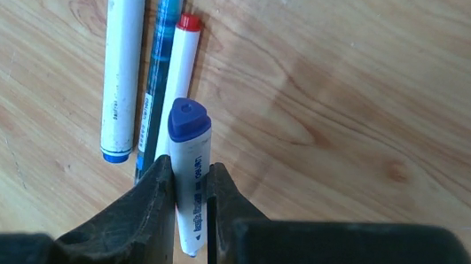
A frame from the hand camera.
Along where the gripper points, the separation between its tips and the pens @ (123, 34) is 4.7 centimeters.
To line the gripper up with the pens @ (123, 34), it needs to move 2.9 centimeters to the left.
